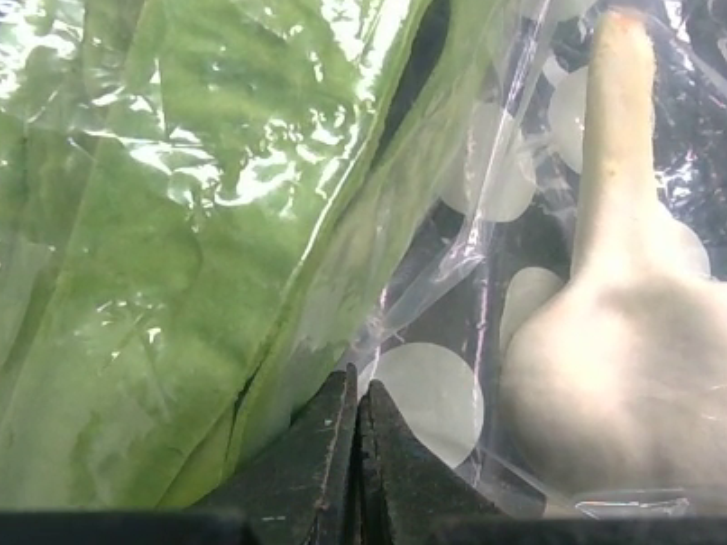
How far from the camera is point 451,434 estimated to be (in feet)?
0.50

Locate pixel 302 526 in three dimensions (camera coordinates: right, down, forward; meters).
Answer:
(-0.006, 0.027, 0.073)

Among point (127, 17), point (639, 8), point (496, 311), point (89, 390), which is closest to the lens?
point (89, 390)

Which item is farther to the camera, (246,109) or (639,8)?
(639,8)

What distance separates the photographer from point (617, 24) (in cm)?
16.1

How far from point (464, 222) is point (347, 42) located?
53mm

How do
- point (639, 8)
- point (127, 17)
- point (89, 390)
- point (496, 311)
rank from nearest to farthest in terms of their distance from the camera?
point (89, 390)
point (127, 17)
point (496, 311)
point (639, 8)

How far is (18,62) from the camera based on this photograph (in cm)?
13.7

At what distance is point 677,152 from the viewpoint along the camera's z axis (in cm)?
19.5

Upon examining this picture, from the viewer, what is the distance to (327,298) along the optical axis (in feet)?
0.43

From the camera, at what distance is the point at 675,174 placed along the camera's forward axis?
19.3cm

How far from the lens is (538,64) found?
0.610 ft

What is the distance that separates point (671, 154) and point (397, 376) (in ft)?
0.34

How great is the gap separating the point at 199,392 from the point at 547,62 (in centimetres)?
12.9

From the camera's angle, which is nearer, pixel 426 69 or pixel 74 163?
pixel 74 163

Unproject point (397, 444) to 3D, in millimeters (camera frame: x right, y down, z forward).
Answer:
(5, 26, 104)

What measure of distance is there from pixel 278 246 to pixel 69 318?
0.04 m

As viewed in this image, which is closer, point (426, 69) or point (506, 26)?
point (426, 69)

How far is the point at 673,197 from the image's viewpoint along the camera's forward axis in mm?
191

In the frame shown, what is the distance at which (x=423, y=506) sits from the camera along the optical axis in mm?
81

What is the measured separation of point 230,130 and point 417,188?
47 mm

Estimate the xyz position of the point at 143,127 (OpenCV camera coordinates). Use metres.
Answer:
(-0.038, -0.025, 0.123)

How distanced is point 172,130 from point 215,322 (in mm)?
34
